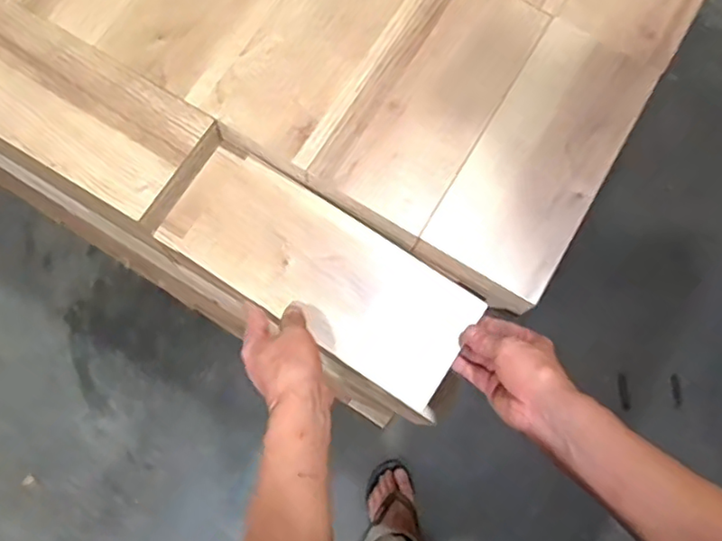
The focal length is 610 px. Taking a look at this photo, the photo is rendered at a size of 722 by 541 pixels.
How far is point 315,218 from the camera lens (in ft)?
2.08

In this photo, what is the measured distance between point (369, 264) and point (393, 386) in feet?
0.41

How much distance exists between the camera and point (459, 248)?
23.60 inches

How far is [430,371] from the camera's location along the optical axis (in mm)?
611

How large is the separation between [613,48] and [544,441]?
1.414 ft

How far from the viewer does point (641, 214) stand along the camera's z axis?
1661mm

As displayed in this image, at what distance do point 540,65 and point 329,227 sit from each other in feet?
0.95

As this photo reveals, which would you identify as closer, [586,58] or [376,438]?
[586,58]

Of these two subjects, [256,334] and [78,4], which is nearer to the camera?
[256,334]

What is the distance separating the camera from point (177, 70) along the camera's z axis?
635 millimetres

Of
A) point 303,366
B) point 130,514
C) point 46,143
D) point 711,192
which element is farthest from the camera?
point 711,192

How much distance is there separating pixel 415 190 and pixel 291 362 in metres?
0.22

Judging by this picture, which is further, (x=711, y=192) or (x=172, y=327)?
(x=711, y=192)

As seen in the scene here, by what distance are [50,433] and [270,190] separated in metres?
1.02

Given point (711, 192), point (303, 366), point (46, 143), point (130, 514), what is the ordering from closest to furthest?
point (303, 366)
point (46, 143)
point (130, 514)
point (711, 192)

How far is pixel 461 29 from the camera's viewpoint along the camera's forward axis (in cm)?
66.2

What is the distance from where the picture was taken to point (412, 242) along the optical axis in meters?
0.62

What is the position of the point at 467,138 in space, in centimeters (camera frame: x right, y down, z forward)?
(11.1, -13.7, 63.0)

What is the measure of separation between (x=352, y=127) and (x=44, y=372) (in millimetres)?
1069

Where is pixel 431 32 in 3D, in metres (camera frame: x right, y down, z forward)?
(0.077, -0.261, 0.663)

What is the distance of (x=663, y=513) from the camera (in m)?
0.43

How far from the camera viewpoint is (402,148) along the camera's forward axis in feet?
2.04

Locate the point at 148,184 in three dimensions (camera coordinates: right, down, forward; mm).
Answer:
(-211, -86, 603)
